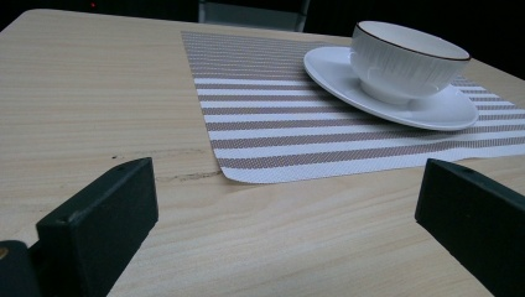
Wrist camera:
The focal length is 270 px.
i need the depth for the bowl Maybe 0.243 meters.
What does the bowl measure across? My estimate is 0.099 meters.
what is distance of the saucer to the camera 0.297 meters, roughly.
